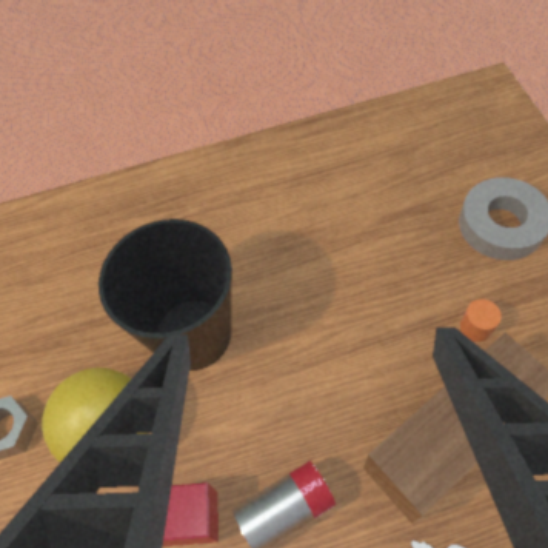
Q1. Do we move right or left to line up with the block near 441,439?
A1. right

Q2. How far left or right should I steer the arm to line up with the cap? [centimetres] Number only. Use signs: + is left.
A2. -15.3

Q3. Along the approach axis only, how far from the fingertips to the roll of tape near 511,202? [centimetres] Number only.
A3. 36.5

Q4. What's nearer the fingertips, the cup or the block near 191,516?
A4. block

